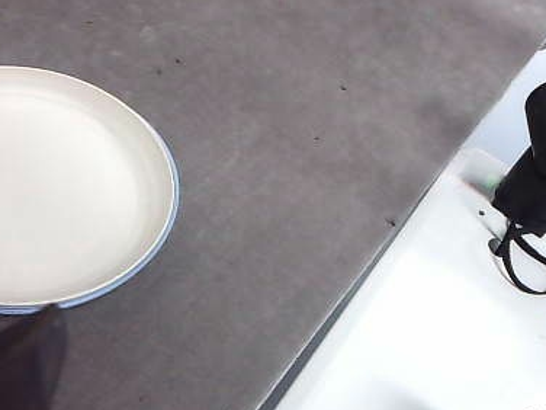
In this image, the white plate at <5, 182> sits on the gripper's left.
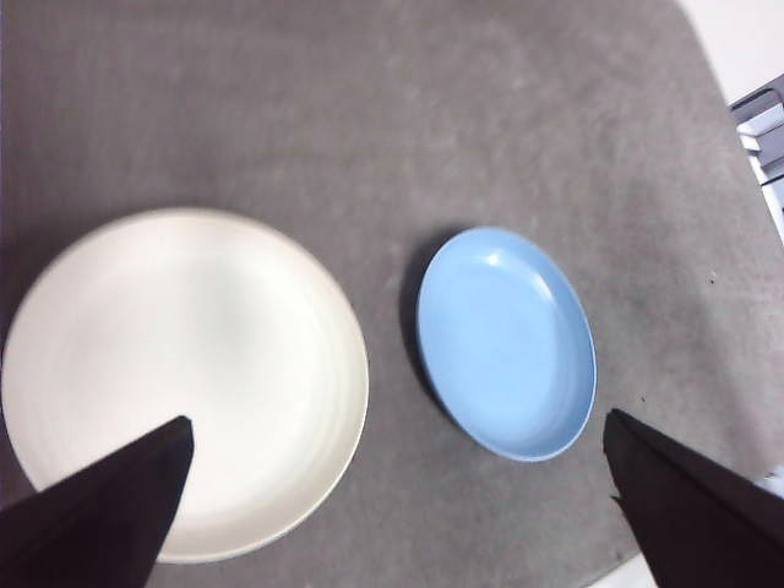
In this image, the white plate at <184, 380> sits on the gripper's left.
